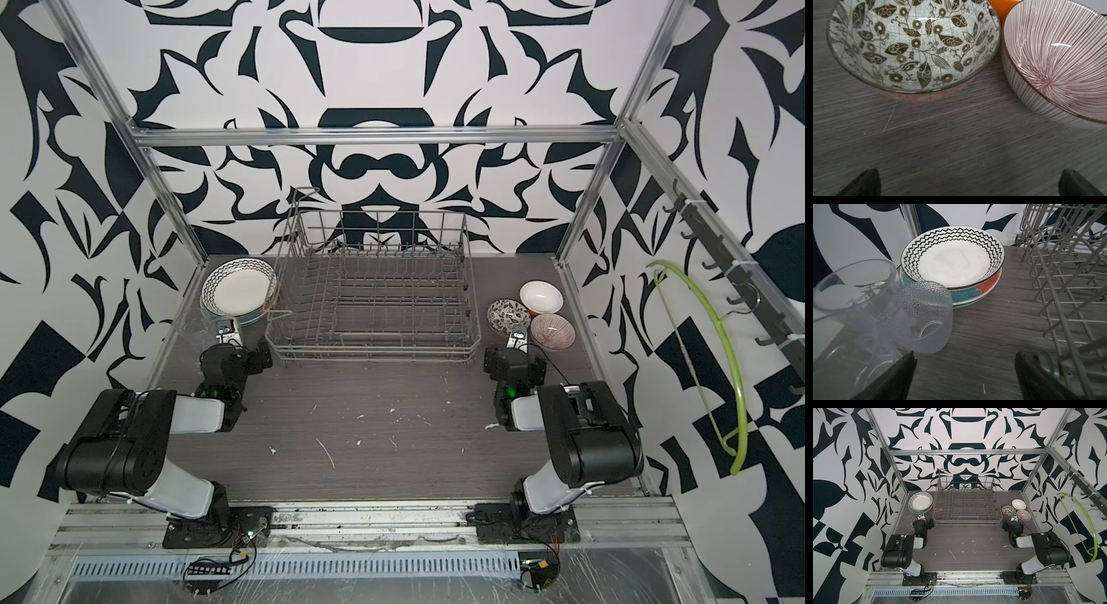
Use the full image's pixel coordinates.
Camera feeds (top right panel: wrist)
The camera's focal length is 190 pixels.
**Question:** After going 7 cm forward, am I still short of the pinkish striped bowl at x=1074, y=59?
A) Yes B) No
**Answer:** A

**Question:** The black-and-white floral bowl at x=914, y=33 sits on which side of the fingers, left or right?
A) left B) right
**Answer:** A

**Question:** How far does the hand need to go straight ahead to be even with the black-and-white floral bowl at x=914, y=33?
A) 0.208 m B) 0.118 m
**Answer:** B

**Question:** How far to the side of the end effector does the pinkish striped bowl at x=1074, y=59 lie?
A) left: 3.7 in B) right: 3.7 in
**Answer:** B

